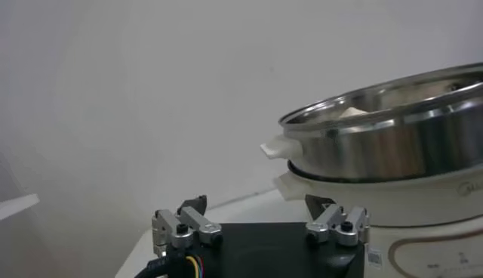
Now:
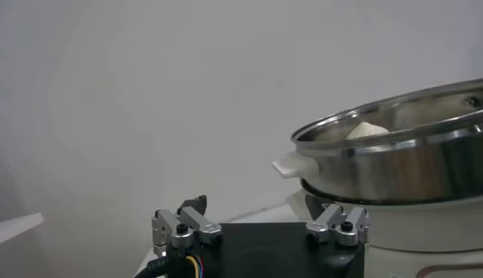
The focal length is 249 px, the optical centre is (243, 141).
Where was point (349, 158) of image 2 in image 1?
[332, 138]
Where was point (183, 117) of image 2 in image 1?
[174, 102]
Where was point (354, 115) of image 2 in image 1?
[341, 101]
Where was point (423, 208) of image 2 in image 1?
[398, 185]
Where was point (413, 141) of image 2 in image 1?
[392, 121]
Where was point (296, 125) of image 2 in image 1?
[285, 110]
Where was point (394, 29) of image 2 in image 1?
[385, 17]
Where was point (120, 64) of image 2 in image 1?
[110, 48]
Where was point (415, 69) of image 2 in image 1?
[404, 57]
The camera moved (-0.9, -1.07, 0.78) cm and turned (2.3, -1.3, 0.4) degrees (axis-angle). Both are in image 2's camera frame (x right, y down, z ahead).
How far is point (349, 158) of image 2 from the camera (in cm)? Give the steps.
In image 1: (332, 138)
Lens distortion: small
With the camera's turn undone = (332, 138) rotated by (-2.3, 1.3, -0.4) degrees = (338, 147)
Shift in x = 338 - 349 = -11 px
Pixels from centre = 338 - 243 = 95 px
Depth = (focal length * move right - pixels from centre * move ahead) / shift = (249 * (-0.9) - 95 * 0.78) / (-11) = (-224.1 - 74.1) / (-11) = -298.2 / (-11) = 27.1 cm
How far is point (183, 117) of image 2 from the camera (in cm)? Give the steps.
In image 1: (174, 102)
Lens distortion: small
With the camera's turn undone = (174, 102) rotated by (-2.3, 1.3, -0.4) degrees = (180, 113)
Shift in y = 113 - 117 = -4 px, too small to triangulate
Depth by eye ≈ 65.5 cm
